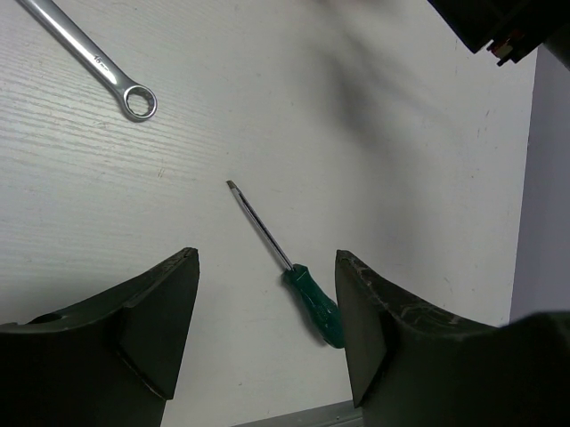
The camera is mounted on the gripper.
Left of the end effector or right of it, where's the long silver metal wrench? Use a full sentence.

Relative to my fingers, the long silver metal wrench is on my left.

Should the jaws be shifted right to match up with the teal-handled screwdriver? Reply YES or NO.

YES

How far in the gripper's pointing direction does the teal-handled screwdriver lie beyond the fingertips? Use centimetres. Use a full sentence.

Depth-wise, along the approach, the teal-handled screwdriver lies in front of the fingers by 6.0 centimetres.

